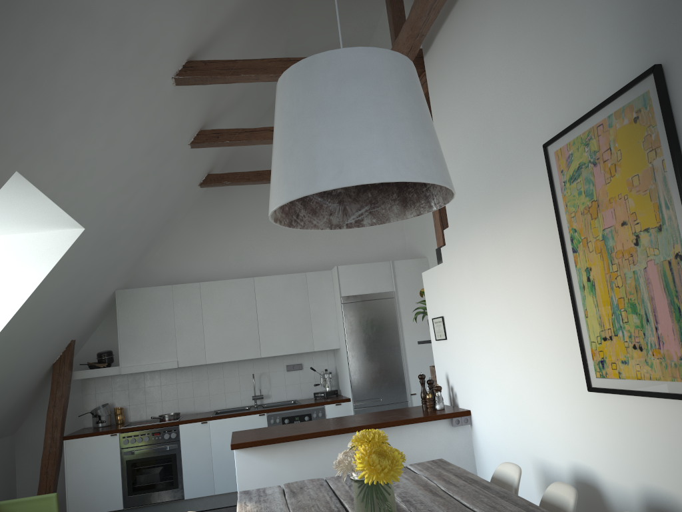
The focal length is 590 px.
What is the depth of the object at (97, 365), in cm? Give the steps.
Opposite edges: (79, 365), (111, 365)
Physical size ≈ 35.3 cm
Size in pixels = 111 - 79 = 32 px
Distance from the camera = focal length × physical size / size in pixels = 590 × 35.3 / 32 = 650.8 cm
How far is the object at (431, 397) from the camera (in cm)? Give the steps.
Opposite edges: (430, 380), (430, 411)
Physical size ≈ 22.9 cm
Size in pixels = 411 - 380 = 31 px
Distance from the camera = focal length × physical size / size in pixels = 590 × 22.9 / 31 = 435.8 cm
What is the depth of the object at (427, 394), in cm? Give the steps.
Opposite edges: (424, 374), (429, 410)
Physical size ≈ 28.0 cm
Size in pixels = √((429 - 424)² + (410 - 374)²) = 36 px
Distance from the camera = focal length × physical size / size in pixels = 590 × 28.0 / 36 = 458.9 cm
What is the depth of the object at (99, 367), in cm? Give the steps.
Opposite edges: (87, 366), (110, 366)
Physical size ≈ 25.0 cm
Size in pixels = 110 - 87 = 23 px
Distance from the camera = focal length × physical size / size in pixels = 590 × 25.0 / 23 = 641.3 cm
